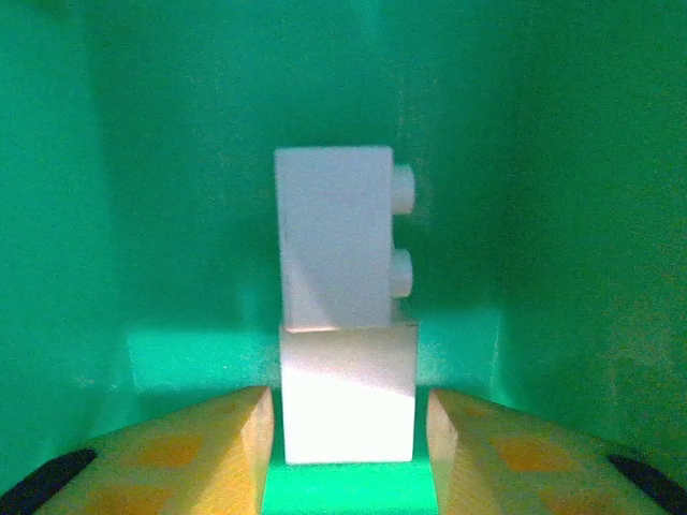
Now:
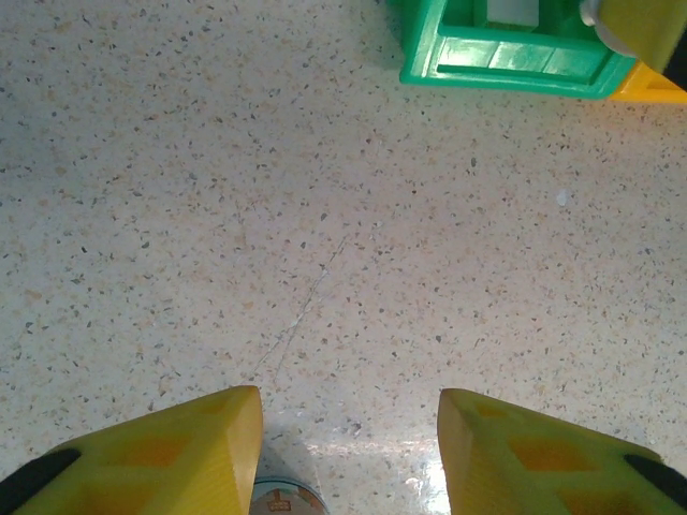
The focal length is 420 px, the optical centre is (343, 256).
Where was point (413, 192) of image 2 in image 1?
out of view
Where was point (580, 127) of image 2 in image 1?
out of view
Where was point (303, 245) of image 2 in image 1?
out of view
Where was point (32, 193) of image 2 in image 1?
out of view
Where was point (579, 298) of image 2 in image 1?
out of view
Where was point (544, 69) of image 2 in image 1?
out of view
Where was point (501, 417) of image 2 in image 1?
on the gripper
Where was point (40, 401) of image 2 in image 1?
out of view
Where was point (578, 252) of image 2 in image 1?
out of view
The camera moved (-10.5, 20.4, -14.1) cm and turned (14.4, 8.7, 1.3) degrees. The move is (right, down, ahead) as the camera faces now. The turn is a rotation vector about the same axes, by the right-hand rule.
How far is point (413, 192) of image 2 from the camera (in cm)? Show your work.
In image 1: out of view, so can't triangulate
Estimated depth ≈ 23.8 cm
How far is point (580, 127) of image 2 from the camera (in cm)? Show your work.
In image 1: out of view, so can't triangulate
Estimated depth ≈ 25.9 cm
